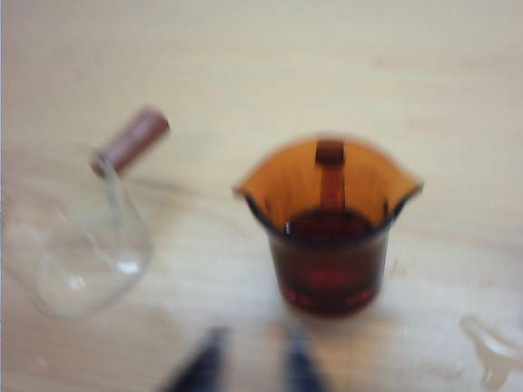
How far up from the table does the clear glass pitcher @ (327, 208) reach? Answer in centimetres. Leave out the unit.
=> 5.8
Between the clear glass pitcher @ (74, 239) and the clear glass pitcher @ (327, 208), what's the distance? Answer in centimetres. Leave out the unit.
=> 14.0
